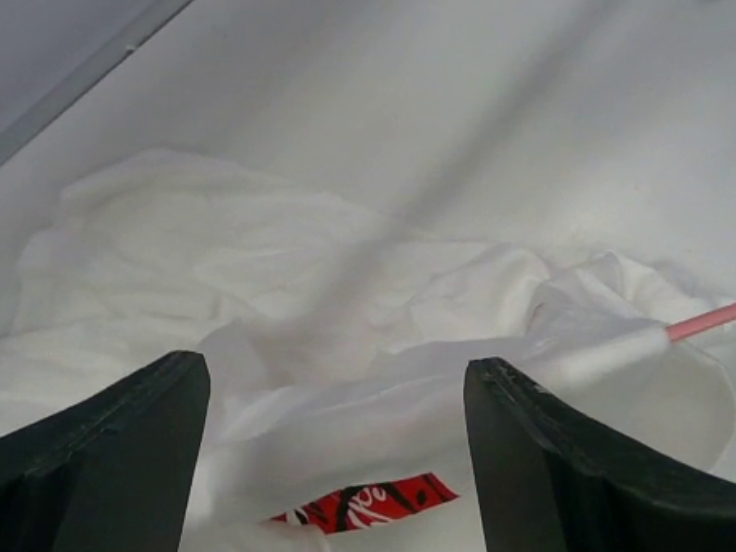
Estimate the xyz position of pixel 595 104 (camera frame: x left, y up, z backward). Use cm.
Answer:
(-20.0, 15.1, -57.0)

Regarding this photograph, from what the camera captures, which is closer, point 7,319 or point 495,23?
point 7,319

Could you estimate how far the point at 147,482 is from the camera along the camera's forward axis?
108 millimetres

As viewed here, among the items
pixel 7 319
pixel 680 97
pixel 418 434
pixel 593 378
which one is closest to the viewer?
pixel 593 378

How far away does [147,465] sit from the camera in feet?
0.355

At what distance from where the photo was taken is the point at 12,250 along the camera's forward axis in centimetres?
53.6

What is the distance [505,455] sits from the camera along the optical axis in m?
0.111

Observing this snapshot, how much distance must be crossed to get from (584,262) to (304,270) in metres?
0.230

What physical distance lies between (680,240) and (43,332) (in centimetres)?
53.3

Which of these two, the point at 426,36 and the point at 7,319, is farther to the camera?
the point at 426,36

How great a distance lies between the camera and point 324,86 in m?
0.575

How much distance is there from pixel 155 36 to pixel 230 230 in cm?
20.5

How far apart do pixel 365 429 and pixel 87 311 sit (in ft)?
1.306

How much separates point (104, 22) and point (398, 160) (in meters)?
0.298

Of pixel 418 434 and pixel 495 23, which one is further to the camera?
pixel 495 23

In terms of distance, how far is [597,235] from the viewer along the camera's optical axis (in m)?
0.540

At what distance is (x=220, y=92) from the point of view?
57.3cm

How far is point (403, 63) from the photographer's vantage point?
0.580 meters

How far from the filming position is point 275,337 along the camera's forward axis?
1.703ft

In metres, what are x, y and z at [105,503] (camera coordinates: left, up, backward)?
(0.038, -0.033, -0.091)

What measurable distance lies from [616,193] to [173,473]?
50.5cm

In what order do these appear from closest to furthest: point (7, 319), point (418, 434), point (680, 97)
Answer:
point (418, 434), point (7, 319), point (680, 97)

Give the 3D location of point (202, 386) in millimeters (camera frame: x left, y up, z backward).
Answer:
(38, -26, -147)
